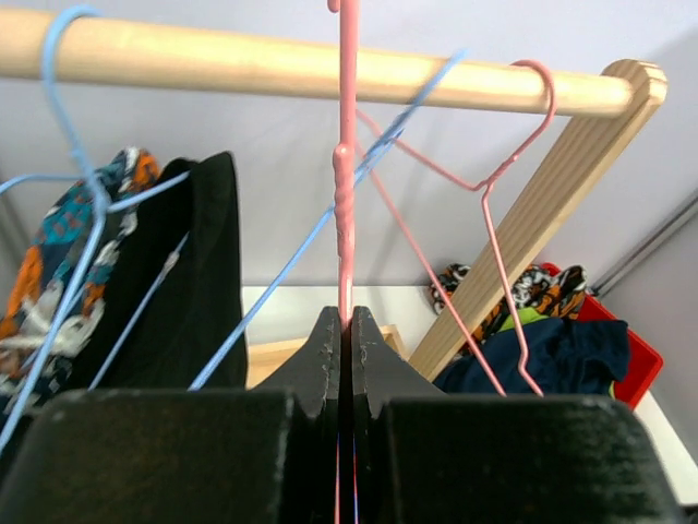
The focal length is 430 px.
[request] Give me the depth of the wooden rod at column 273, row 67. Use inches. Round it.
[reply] Around 8 in
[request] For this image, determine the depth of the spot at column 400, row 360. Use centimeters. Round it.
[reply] Around 9 cm
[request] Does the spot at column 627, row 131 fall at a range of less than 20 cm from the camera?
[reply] Nope
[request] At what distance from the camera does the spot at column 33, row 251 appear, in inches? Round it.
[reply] Around 12 in
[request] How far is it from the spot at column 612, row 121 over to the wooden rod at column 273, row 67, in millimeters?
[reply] Around 252 mm
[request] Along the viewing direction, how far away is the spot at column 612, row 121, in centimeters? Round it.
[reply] Around 31 cm
